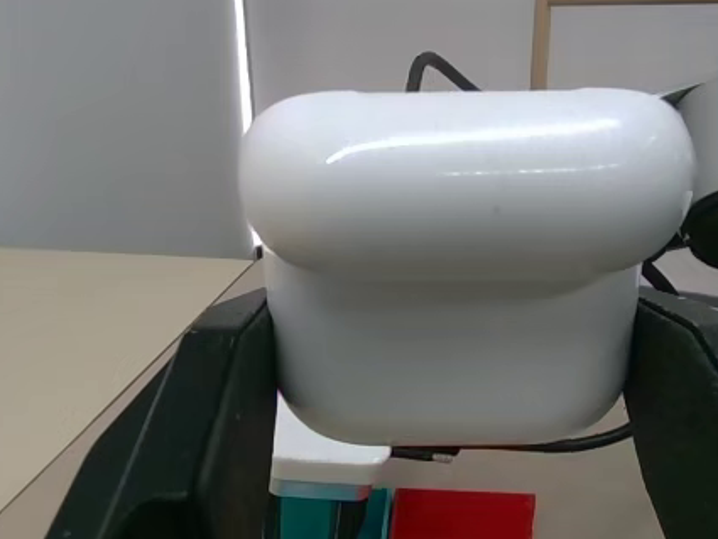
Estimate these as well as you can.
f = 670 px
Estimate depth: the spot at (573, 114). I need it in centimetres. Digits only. 7.5
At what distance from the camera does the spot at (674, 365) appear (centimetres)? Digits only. 8.0
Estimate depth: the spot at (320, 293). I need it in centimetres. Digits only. 8.6
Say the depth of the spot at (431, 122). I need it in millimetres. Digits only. 75
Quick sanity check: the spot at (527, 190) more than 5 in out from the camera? No
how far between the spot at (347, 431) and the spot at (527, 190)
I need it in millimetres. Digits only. 45
